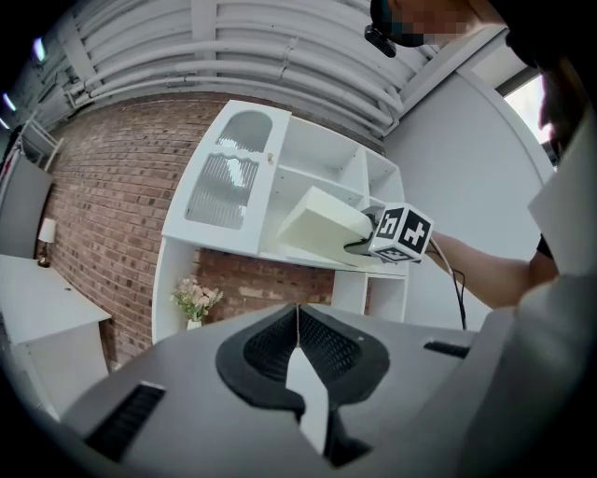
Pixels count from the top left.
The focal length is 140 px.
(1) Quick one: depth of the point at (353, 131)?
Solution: ~45.6 inches
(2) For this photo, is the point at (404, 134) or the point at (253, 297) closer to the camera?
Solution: the point at (253, 297)
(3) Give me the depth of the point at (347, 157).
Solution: ~29.0 inches
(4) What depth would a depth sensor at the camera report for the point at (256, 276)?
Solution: ~26.5 inches
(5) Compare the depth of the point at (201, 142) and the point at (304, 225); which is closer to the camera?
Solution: the point at (304, 225)
